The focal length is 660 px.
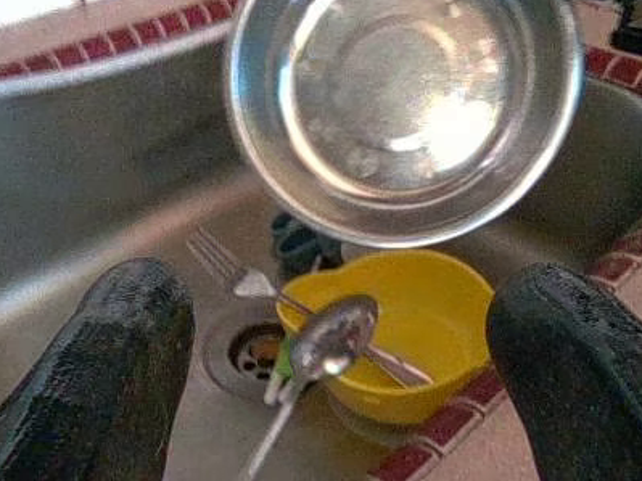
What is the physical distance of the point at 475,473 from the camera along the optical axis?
175 millimetres

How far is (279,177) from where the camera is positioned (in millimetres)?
291

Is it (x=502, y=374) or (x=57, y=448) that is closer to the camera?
(x=57, y=448)

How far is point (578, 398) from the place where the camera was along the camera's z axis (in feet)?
0.26

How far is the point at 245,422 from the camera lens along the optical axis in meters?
0.37

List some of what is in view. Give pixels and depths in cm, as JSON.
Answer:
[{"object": "yellow bowl", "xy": [419, 322], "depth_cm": 39.4}, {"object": "spoon", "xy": [322, 345], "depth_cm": 36.3}, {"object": "fork", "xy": [218, 258], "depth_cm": 46.9}]

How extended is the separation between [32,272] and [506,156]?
1.007 ft

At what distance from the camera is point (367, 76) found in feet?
0.97

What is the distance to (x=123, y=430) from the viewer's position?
0.226 ft

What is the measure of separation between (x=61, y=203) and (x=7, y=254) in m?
0.05

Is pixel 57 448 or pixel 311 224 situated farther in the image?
pixel 311 224

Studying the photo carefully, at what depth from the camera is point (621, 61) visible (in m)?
0.38

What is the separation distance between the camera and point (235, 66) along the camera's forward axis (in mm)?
285

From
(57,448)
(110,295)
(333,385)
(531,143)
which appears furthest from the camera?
(333,385)

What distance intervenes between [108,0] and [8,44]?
0.289 feet

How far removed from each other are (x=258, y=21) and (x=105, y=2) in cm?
23.1

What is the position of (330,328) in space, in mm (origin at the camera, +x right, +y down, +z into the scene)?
(5, 50, 367)

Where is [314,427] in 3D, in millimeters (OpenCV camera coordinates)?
(-4, 107, 371)
